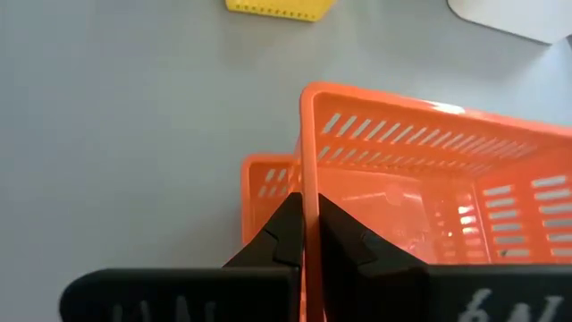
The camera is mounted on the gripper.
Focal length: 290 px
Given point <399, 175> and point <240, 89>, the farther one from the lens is point <240, 89>.
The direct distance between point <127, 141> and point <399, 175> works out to 19 centimeters.
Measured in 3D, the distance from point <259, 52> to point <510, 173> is 21 centimeters.
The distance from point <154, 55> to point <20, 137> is 11 centimeters.
